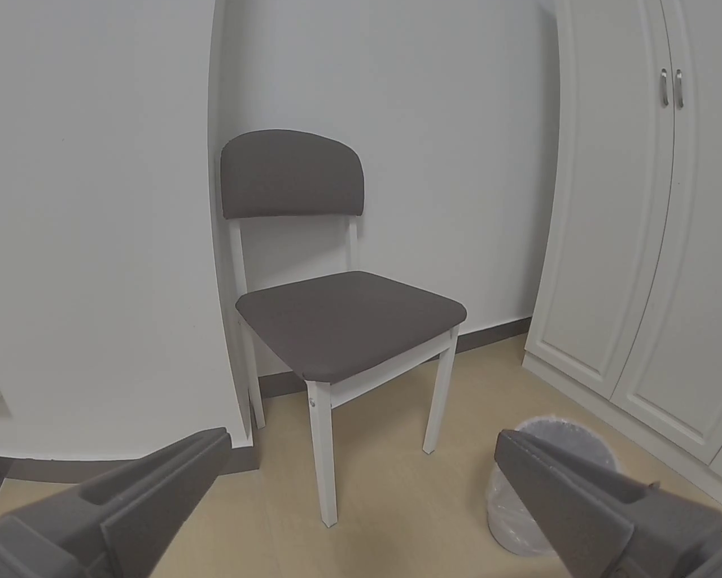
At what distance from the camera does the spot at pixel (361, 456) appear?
0.718 metres
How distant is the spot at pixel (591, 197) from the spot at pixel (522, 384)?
0.725 metres
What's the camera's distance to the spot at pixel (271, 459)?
0.692 metres
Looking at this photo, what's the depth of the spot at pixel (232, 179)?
0.565 metres
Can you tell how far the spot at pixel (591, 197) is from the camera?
0.769 metres
